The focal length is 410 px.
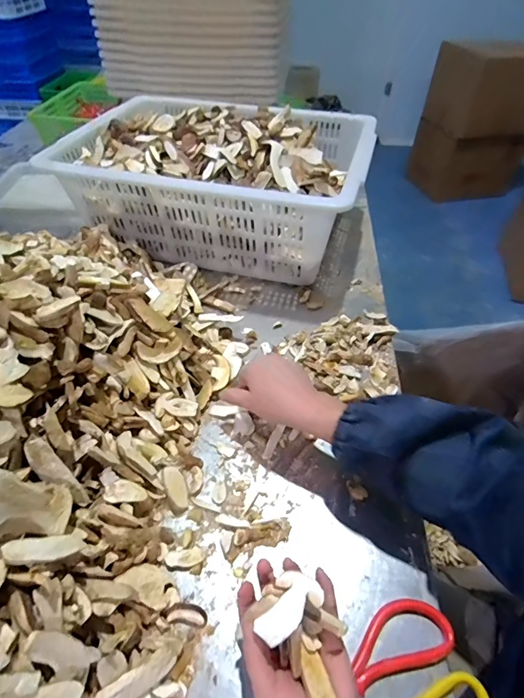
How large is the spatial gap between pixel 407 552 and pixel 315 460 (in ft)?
0.449

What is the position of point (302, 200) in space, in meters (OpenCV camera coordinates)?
(0.059, -0.217, 0.591)

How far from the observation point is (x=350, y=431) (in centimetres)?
39.9

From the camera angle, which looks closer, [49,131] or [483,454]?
[483,454]

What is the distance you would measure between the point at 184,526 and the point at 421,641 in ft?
0.835

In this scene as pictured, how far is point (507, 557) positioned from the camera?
13.07 inches

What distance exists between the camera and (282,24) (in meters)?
0.866

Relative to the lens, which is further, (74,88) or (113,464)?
(74,88)

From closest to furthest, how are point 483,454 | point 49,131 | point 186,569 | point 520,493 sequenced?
point 520,493, point 483,454, point 186,569, point 49,131

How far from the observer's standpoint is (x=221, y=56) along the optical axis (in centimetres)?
92.3

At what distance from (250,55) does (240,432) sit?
858mm

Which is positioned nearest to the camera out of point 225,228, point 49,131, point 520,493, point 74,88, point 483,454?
point 520,493

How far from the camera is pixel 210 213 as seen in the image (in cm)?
66.7

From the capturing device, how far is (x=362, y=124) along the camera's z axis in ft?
2.766

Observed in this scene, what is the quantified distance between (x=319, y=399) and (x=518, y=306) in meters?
1.900

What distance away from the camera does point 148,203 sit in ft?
2.260

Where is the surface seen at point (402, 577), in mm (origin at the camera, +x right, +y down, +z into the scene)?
(143, 232, 413)

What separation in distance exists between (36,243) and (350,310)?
482mm

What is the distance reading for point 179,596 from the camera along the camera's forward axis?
0.397 m

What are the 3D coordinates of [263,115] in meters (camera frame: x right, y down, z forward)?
(0.002, -0.451, 0.782)

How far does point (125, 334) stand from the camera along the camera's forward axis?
514mm

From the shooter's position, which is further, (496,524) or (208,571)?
(208,571)

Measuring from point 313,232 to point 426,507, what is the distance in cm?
43.6
